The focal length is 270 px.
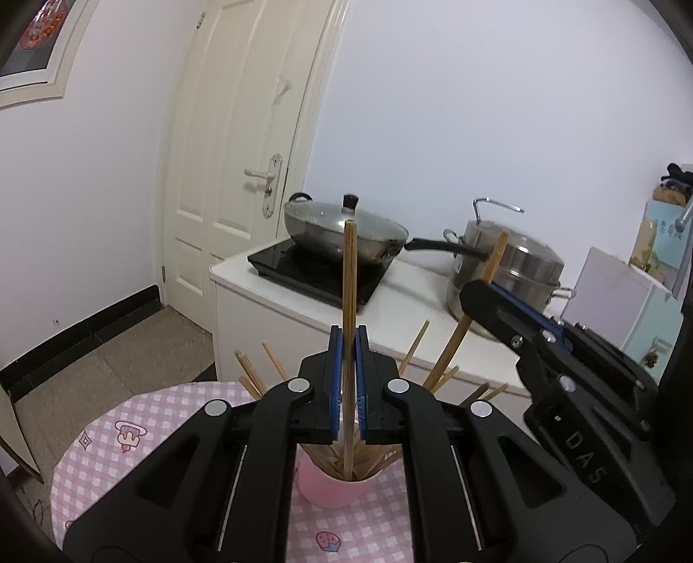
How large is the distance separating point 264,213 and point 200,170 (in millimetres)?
445

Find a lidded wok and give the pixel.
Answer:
(338,224)

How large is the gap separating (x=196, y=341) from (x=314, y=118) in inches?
50.17

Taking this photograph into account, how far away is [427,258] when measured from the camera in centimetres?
87.7

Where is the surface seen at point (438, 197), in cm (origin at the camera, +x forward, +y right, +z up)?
(80.5, 28.5, 22.1)

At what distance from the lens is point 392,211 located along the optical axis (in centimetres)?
86.7

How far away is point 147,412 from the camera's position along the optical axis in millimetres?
257

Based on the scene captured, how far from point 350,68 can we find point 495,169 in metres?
0.599

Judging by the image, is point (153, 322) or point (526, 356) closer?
point (526, 356)

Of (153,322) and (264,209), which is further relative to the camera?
(153,322)

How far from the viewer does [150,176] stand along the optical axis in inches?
44.59

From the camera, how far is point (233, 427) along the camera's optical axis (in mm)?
62

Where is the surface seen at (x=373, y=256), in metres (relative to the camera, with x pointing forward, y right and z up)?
(0.575, 0.052, 0.023)

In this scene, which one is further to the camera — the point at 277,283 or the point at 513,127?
the point at 513,127

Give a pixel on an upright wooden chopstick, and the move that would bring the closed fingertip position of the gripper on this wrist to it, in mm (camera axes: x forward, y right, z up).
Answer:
[349, 277], offset (-19, 0, 30)

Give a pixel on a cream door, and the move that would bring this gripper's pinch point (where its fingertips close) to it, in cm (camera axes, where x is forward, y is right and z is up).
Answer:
(243, 143), offset (82.8, -43.3, 54.2)

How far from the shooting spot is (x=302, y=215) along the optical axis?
59.1cm

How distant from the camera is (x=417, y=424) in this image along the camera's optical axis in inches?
2.38

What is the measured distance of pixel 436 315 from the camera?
23.62 inches

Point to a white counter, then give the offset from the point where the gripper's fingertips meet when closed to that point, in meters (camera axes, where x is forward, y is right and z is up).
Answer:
(416, 312), offset (0.461, 0.154, -0.069)

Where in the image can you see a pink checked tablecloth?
(130, 438)

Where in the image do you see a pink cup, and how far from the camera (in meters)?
(334, 490), 0.185 meters

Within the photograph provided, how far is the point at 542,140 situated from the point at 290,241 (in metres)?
0.856
